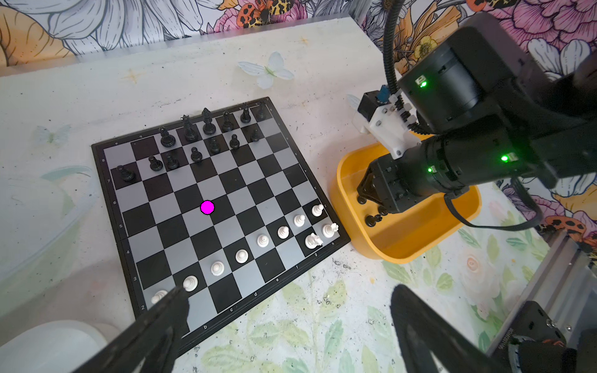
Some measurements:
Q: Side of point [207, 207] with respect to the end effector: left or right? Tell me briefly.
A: To center on point [207, 207], the arm must translate left.
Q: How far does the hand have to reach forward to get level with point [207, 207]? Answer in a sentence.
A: The fingertips would draw level with point [207, 207] after a forward move of 7.5 in.
